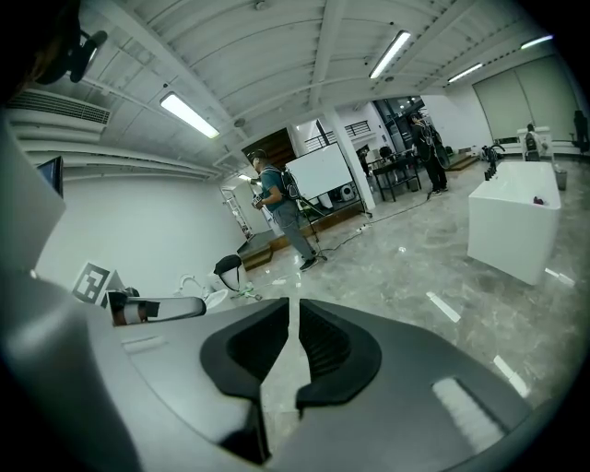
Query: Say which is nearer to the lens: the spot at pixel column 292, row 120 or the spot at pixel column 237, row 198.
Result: the spot at pixel column 292, row 120
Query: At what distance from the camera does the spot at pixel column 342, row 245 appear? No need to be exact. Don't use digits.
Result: two hundred nineteen centimetres
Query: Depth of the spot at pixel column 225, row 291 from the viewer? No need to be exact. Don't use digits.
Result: one hundred fifty-six centimetres
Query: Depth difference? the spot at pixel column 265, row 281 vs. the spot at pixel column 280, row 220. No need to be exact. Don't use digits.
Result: forty-two centimetres
